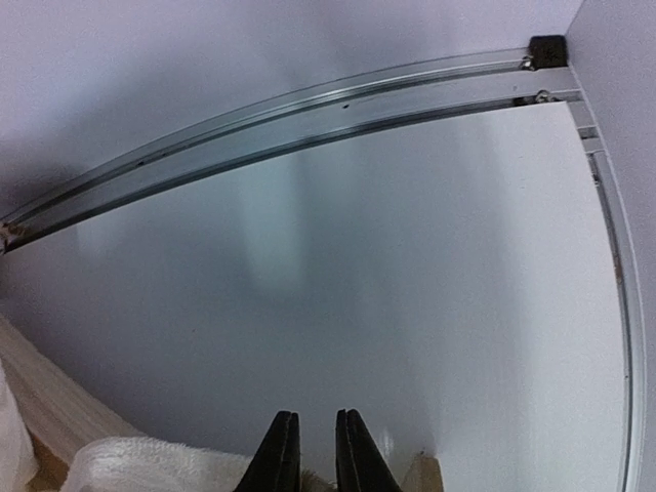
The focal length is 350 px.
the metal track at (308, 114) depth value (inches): 9.3
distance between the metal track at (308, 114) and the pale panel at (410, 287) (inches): 5.4
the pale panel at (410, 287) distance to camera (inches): 7.7
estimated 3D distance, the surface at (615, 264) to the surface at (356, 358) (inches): 7.0
